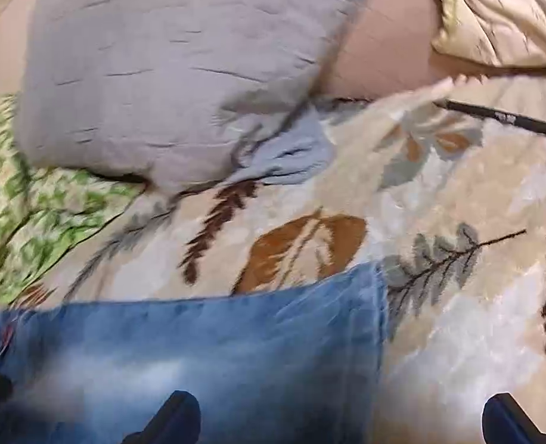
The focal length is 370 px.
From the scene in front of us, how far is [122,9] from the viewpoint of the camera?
392 mm

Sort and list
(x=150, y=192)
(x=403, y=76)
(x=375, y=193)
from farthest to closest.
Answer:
(x=150, y=192) > (x=403, y=76) > (x=375, y=193)

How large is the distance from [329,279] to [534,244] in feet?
0.50

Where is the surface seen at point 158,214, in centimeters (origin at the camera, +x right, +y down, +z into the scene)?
(-14.0, -1.3, 43.6)

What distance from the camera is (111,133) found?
400 millimetres

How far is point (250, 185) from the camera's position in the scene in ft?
1.27

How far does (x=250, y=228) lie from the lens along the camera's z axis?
0.34 metres

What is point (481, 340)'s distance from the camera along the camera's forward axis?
190 mm

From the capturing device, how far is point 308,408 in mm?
180

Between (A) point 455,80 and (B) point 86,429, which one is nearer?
(B) point 86,429

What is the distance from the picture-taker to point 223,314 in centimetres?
27.0

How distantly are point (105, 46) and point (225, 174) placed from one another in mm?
246

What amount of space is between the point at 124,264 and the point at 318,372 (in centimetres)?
28.5

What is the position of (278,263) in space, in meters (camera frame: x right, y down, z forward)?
(0.004, 0.034, 0.300)

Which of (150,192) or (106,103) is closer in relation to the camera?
(106,103)

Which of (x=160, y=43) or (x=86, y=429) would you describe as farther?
(x=160, y=43)

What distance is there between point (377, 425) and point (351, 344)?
5.3 cm

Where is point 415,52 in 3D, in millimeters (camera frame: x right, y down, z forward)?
(163, -219, 399)

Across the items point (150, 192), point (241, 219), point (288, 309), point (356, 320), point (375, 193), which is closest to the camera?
point (356, 320)

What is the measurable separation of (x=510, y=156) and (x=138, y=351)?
1.178 ft

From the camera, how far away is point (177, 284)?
0.34 m

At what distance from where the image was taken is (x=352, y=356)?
0.19 meters

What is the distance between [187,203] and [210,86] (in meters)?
0.13
